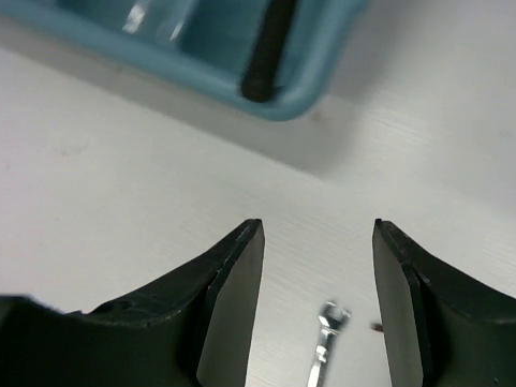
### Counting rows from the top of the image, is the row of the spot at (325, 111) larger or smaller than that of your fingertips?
smaller

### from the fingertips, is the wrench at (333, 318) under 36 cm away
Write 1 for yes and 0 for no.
1

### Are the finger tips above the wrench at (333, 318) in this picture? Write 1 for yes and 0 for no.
1

